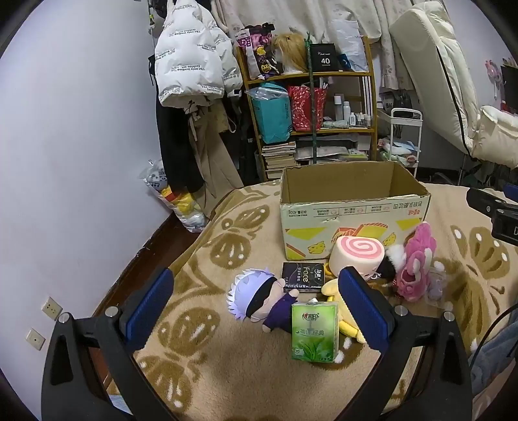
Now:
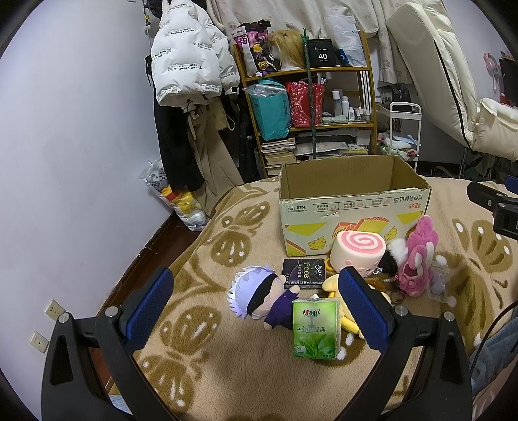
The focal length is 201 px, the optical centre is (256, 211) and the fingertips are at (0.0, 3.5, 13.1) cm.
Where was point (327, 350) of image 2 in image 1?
[325, 353]
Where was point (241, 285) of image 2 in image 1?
[240, 288]
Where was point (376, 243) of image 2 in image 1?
[374, 249]
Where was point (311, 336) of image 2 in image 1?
[309, 339]
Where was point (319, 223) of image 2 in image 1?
[319, 227]
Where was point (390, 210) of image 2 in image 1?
[390, 217]
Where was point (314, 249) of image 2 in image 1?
[313, 253]
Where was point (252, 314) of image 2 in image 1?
[250, 317]
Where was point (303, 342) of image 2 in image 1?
[301, 345]
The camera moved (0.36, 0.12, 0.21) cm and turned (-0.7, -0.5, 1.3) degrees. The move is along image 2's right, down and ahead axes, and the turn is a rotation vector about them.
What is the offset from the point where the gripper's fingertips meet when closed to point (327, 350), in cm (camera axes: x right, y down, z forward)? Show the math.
In image 1: (325, 353)
Lens distortion: too large to triangulate
Depth by eye ≈ 16.9 cm
Right of the camera ≈ 7.7 cm
Down from the camera ≈ 15.1 cm
Offset = (right, down, depth) - fingertips = (7.7, 15.1, 16.9) - (0.0, 3.5, 13.1) = (7.7, 11.6, 3.8) cm
Between the fingers? no
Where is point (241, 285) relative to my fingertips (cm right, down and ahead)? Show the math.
In image 1: (240, 288)
Lens distortion: small
Without the rotation = (240, 288) rotated by (0.7, 0.5, -1.3) degrees = (244, 285)
Parallax in x = 244 - 241 = 3 px, too small to triangulate
Depth by eye ≈ 25.3 cm
Right of the camera ≈ -2.0 cm
Down from the camera ≈ 9.9 cm
Offset = (right, down, depth) - fingertips = (-2.0, 9.9, 25.3) - (0.0, 3.5, 13.1) = (-2.0, 6.4, 12.2) cm
Between the fingers? no
